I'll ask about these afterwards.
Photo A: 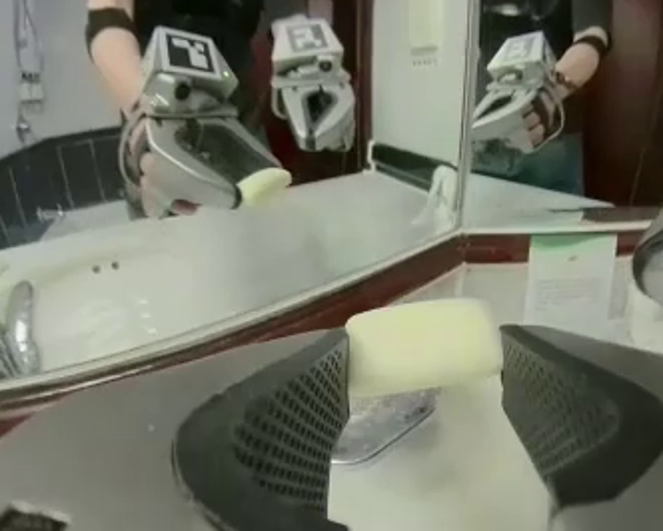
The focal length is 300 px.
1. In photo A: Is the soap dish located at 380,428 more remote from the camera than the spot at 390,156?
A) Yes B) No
B
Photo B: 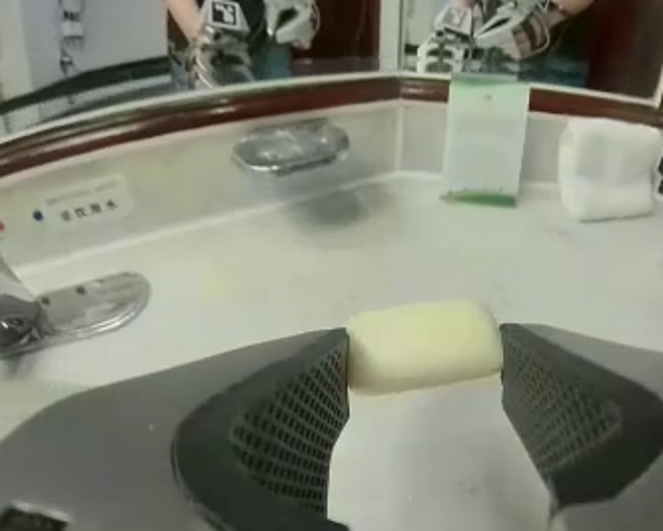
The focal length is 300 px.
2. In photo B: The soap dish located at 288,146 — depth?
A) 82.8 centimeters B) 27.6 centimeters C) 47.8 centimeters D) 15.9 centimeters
B
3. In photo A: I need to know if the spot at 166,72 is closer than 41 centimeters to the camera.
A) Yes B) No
A
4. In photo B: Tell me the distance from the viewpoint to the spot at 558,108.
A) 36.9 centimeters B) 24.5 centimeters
B
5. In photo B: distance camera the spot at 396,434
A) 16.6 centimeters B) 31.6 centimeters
A
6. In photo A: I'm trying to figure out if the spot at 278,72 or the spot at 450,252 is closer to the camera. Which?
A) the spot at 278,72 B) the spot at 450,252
B
